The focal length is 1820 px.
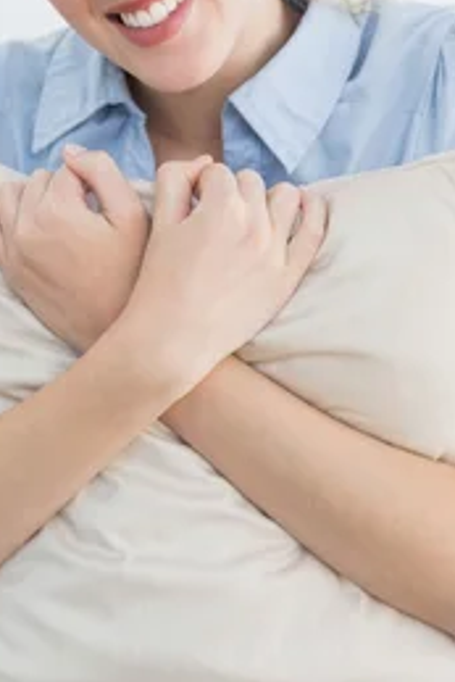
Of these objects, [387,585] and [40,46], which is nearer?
[387,585]

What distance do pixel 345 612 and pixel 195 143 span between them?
0.44 meters

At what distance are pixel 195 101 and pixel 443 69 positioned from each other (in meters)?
0.20

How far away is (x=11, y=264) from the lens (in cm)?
121

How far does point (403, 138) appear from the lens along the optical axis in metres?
1.36

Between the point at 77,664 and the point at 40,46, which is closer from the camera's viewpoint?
the point at 77,664

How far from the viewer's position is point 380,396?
1.18 meters

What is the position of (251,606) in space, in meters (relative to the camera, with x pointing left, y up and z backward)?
(-0.01, -0.16, -1.13)

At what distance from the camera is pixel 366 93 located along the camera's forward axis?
137 cm

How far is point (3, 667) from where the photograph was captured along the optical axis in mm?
1150

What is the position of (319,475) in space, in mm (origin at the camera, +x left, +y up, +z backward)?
(-58, -84, -1148)

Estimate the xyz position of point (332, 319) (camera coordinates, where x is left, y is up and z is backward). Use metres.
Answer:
(-0.07, 0.01, -1.18)

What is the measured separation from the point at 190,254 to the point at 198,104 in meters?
0.28

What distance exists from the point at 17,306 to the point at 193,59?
239 mm

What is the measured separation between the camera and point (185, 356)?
3.76 ft

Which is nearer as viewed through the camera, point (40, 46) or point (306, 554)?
point (306, 554)

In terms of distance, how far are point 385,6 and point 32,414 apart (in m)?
0.49

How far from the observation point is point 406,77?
137 centimetres

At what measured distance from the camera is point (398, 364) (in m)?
1.17

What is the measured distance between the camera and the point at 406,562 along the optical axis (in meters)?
1.16

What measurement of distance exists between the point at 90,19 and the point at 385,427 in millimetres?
375
